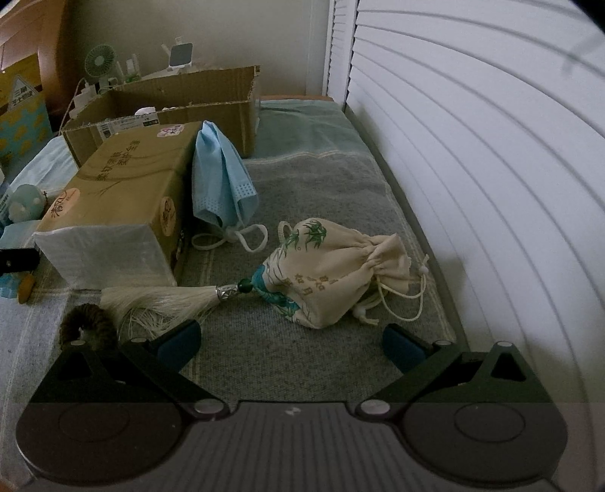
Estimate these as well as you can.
Could you estimate how far the spot at column 100, row 267 is from the camera in cm? Tell me briefly. About 14.6cm.
i need the depth for the spot at column 427, row 110
[cm] Tell me briefly. Looks like 19.7cm.
Find the distance between the spot at column 144, row 171 and the camera. [cm] Tell me briefly. That's 15.4cm.
What's the range from the camera to the spot at column 177, row 60 in cm? Tell me briefly. Its depth is about 57.0cm.
